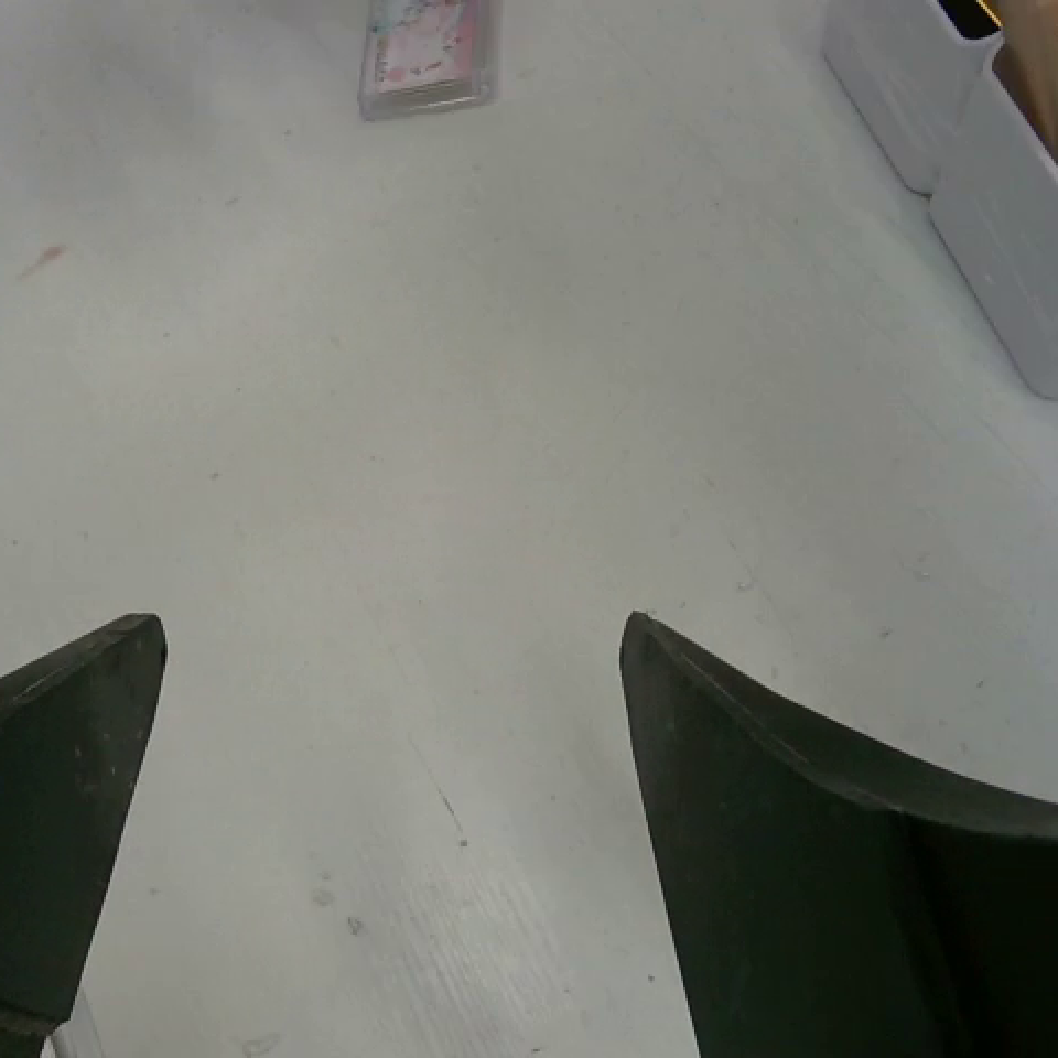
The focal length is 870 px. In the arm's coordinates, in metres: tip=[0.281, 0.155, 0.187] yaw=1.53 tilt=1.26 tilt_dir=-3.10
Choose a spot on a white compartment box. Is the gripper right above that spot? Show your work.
White compartment box: at (1048, 276)
Where the gripper would land: (522, 757)
Offset right in the picture ~ 0.172 m
Offset up in the picture ~ 0.132 m
Picture right, in the arm's axes = (cos(yaw), sin(yaw)) = (cos(1.53), sin(1.53)) = (0.041, 0.999)
Picture up, in the arm's axes = (-sin(yaw), cos(yaw)) = (-0.999, 0.041)
Move = offset right * picture right + offset up * picture up = 0.172 * (0.041, 0.999) + 0.132 * (-0.999, 0.041) = (-0.125, 0.177) m
Target = tip + move = (0.281, 0.155) + (-0.125, 0.177) = (0.156, 0.332) m
Length of the move = sqrt((-0.125)**2 + 0.177**2) = 0.217 m
Lined up (within 0.02 m)? 0.217 >= 0.02, so no
